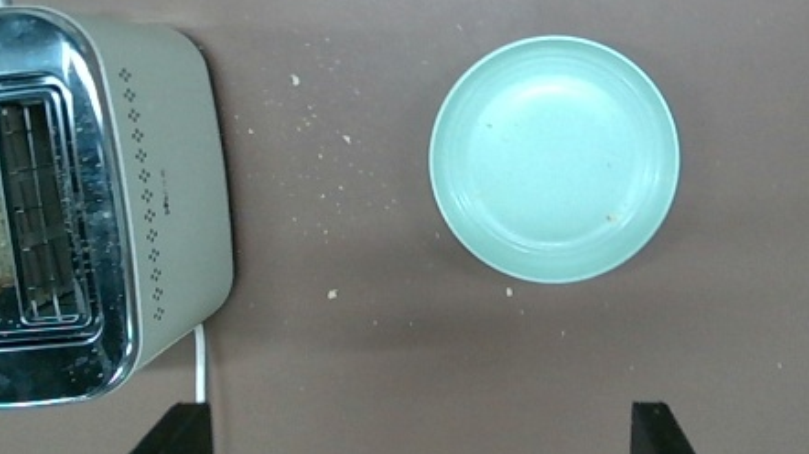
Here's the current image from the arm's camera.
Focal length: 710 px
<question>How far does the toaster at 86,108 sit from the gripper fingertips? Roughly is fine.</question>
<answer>About 347 mm.</answer>
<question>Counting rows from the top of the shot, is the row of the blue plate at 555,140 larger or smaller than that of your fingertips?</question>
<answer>Smaller.</answer>
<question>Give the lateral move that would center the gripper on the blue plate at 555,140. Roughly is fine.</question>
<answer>80 mm to the right.</answer>
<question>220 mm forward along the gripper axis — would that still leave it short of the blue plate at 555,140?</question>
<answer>Yep.</answer>
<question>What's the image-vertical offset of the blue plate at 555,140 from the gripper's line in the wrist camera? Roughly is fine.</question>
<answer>33 mm up.</answer>
